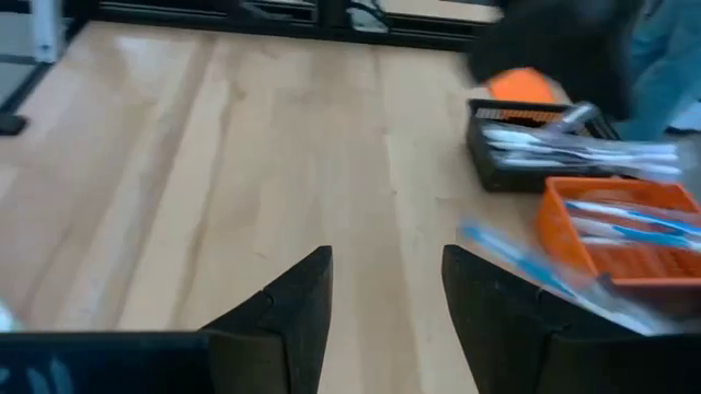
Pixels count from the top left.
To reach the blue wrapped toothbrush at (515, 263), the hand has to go right.
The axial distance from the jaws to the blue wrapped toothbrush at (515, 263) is 21.0 cm.
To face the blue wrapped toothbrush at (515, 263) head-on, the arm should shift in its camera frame down.
